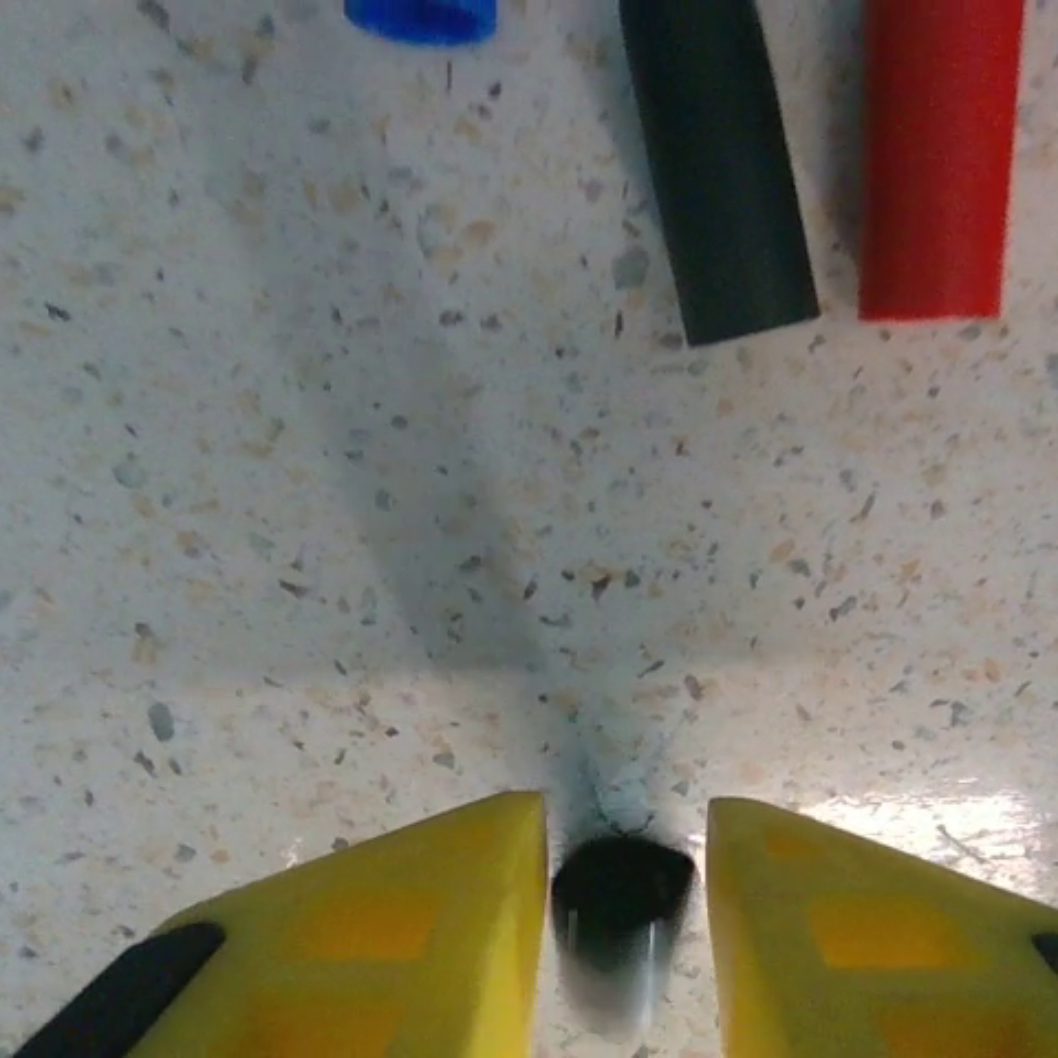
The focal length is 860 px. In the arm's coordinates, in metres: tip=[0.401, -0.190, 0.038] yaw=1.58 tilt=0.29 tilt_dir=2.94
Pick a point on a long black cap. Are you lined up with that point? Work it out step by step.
Long black cap: at (704, 78)
Where the gripper would land: (614, 746)
Error right in the image ≈ 0.009 m
Error up in the image ≈ 0.080 m
Image right, in the arm's axes = (cos(yaw), sin(yaw)) = (cos(1.58), sin(1.58)) = (-0.009, 1.000)
Image up, in the arm's axes = (-sin(yaw), cos(yaw)) = (-1.000, -0.009)
Move = error right · image right + error up · image up = 0.009 · (-0.009, 1.000) + 0.080 · (-1.000, -0.009) = (-0.080, 0.008) m
Target = tip + move = (0.401, -0.190) + (-0.080, 0.008) = (0.321, -0.182) m
Length of the move = √((-0.080)² + 0.008²) = 0.080 m
Lined up (within 0.02 m)? 0.080 ≥ 0.02, so no
